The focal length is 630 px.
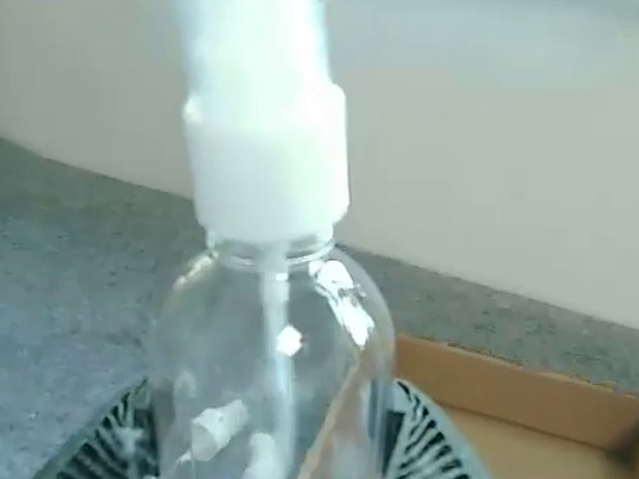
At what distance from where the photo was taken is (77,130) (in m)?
0.657

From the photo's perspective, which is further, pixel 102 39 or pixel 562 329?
pixel 102 39

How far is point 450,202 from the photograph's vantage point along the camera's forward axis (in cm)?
49.3

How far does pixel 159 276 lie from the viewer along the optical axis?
47.9 centimetres

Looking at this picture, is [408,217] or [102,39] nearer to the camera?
[408,217]

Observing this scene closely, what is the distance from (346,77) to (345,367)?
427mm

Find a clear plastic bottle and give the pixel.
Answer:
(276, 357)

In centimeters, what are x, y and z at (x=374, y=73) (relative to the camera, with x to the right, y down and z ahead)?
(4.2, -12.5, 48.9)

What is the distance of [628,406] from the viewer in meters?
0.331

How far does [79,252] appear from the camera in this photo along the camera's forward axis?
0.505 meters

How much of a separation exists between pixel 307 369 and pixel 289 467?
0.018 metres

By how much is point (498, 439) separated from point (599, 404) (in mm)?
55

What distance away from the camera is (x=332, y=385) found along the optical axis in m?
0.099

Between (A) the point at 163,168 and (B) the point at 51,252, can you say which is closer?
(B) the point at 51,252

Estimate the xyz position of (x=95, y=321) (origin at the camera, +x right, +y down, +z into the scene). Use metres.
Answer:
(-0.152, 0.056, 0.423)

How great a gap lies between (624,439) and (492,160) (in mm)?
213

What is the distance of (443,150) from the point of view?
48.3 cm

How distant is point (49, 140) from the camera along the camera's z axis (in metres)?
0.683
